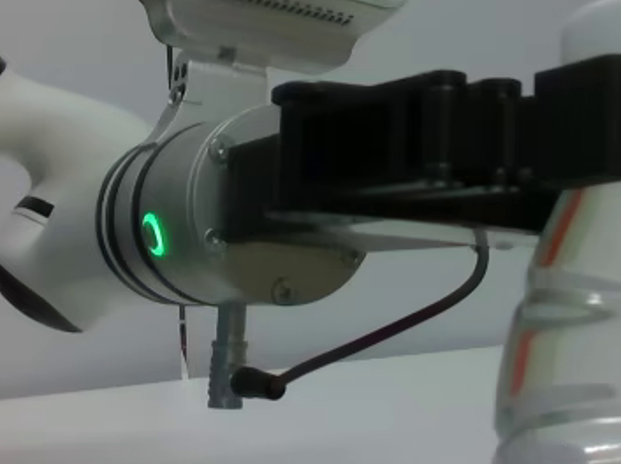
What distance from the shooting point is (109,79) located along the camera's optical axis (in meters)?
0.791

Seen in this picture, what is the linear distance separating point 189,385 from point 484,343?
243 millimetres

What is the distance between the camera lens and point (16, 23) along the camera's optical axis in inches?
30.48

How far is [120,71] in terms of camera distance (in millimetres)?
791

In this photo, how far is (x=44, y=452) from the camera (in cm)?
67.5

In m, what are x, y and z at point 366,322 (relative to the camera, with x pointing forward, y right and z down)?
(0.852, 0.045, 0.072)

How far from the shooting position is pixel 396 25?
2.670 ft

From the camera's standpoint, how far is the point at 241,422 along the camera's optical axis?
27.89 inches

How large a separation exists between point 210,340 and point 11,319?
0.146 meters

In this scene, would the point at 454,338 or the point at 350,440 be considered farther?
the point at 454,338

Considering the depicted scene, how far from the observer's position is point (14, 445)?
688mm

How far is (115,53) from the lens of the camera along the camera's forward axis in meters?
0.789

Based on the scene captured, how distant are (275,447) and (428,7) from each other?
1.179 ft

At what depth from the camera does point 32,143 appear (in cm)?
40.6

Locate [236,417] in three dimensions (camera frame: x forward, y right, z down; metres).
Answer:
(0.720, -0.048, 0.123)

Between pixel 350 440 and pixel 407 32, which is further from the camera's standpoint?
pixel 407 32

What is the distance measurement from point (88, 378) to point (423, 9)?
0.376m

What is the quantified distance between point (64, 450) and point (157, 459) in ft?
0.203

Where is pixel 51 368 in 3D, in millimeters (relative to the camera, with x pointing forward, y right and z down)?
(810, -188, 99)

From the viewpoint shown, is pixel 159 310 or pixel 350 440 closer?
pixel 350 440

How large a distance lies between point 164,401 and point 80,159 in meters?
0.387
